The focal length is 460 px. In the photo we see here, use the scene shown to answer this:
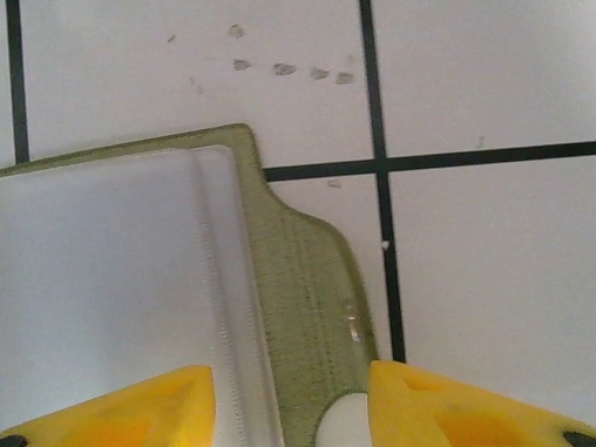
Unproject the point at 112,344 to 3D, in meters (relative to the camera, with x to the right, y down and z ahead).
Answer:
(-0.051, 0.033, 0.125)

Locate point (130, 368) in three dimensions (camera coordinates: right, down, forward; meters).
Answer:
(-0.046, 0.040, 0.125)

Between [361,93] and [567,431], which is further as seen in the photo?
[361,93]

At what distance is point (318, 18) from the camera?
131 millimetres

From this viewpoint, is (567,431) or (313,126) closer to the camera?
(567,431)

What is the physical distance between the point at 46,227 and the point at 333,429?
9.6 centimetres

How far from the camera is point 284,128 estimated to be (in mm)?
129

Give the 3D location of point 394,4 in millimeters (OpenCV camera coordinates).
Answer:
(28, -62, 132)

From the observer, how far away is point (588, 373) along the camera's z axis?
0.131m

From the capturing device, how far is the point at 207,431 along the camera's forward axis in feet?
0.283

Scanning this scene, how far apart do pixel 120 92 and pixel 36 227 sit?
0.044 metres

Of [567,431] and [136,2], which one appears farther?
[136,2]

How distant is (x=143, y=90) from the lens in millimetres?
128

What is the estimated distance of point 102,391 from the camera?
0.124 m

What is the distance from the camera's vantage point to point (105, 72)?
0.127 meters

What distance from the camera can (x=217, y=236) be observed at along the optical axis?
0.126 m

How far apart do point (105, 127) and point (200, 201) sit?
3.4cm

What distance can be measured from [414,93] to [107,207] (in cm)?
9.1

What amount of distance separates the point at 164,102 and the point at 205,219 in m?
0.035

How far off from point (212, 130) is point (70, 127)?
0.131 feet

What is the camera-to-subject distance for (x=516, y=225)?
0.132m
